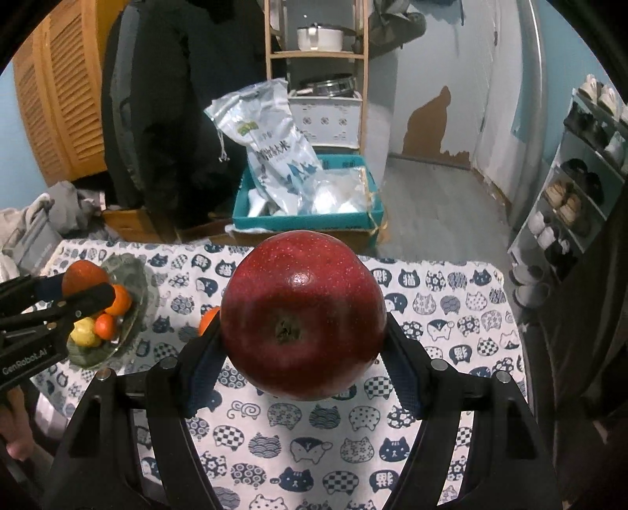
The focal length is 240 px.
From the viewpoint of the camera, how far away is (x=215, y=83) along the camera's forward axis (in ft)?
1.549

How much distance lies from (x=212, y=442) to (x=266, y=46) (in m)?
0.897

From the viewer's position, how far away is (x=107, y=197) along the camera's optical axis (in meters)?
0.854

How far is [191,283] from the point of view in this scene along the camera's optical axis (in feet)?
1.211

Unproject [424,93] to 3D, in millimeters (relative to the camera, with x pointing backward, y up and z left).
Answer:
(-1135, 1004, -761)

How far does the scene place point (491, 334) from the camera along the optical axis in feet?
0.940

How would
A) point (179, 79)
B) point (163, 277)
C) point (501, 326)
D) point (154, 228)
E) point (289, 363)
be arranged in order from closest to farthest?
1. point (289, 363)
2. point (501, 326)
3. point (163, 277)
4. point (179, 79)
5. point (154, 228)

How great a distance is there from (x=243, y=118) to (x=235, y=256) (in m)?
0.315

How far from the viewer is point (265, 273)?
3.04 inches

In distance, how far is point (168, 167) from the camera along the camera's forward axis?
55.9 centimetres

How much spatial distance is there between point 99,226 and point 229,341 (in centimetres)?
117.6

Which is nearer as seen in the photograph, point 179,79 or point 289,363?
point 289,363

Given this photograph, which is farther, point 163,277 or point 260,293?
point 163,277

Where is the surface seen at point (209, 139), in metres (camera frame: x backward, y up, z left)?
(-0.571, 0.309, 0.254)

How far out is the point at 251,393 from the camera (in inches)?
10.95

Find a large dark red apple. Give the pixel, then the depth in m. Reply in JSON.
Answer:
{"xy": [302, 314], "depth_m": 0.071}

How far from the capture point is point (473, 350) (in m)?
0.281

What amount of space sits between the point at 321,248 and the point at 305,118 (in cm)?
69.5
